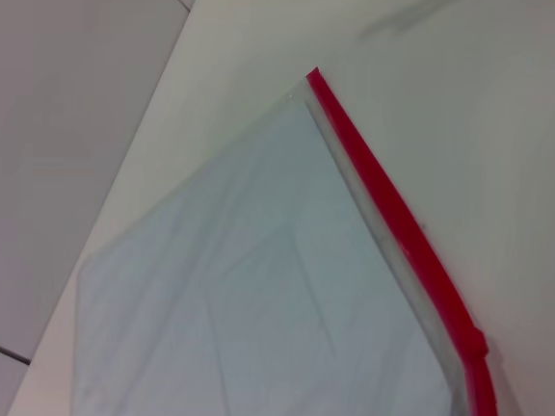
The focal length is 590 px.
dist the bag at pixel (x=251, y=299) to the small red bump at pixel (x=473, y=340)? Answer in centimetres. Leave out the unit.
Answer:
12.1
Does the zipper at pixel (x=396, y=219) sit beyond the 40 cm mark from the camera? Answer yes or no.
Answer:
no
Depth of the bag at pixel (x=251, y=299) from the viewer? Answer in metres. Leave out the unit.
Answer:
0.301
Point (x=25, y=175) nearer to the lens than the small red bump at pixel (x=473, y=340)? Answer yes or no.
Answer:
no
